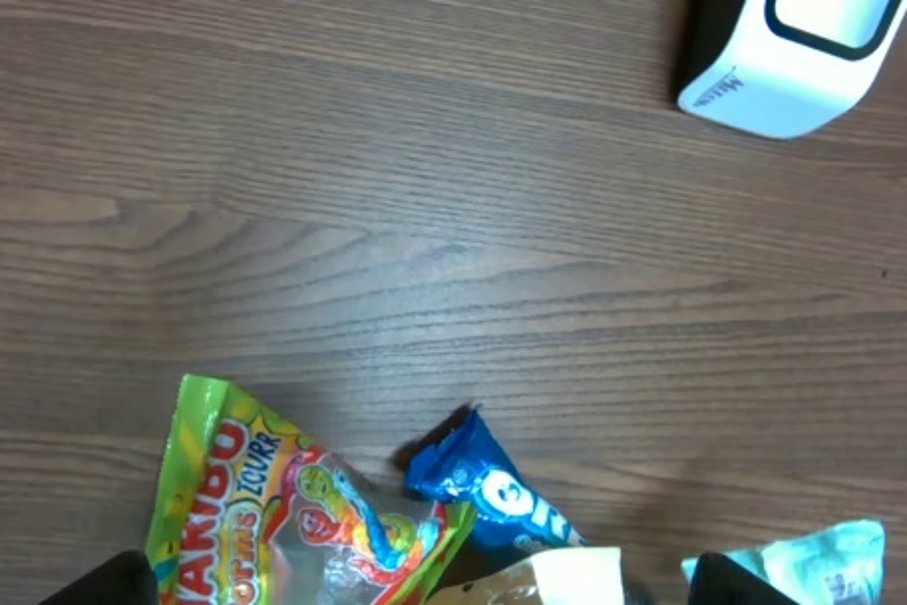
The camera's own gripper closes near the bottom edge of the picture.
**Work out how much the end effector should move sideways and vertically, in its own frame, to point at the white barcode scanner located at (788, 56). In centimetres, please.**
right by 19.7cm and up by 6.8cm

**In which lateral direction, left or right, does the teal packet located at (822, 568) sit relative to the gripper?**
right

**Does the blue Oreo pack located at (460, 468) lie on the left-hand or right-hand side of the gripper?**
right

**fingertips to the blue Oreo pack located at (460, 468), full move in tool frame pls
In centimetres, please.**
right by 2.5cm, down by 13.1cm and forward by 21.3cm

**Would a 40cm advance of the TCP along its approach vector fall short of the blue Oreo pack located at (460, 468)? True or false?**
false

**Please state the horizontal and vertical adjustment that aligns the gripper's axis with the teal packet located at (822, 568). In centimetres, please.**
right by 18.3cm and down by 13.6cm

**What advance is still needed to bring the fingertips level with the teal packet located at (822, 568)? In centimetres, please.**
14.5cm

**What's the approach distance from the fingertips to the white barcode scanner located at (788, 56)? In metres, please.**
0.302m

